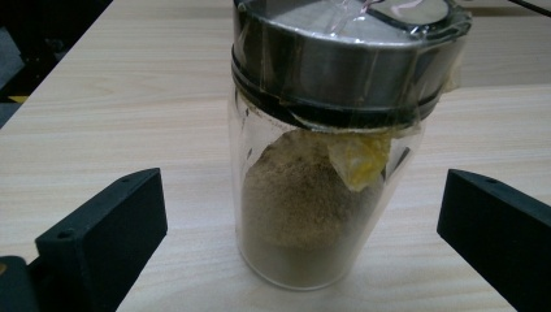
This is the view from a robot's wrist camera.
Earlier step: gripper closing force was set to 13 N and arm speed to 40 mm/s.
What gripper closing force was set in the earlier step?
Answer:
13 N
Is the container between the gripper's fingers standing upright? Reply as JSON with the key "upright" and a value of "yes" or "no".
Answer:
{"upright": "yes"}
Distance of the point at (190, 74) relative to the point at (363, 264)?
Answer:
The Euclidean distance from the point at (363, 264) to the point at (190, 74) measures 8.1 in.
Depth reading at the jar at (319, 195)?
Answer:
In camera coordinates, the jar at (319, 195) has a depth of 3.1 in.
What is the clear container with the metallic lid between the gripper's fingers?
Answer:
A shaker jar of powder
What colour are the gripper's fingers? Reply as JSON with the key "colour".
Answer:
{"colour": "black"}
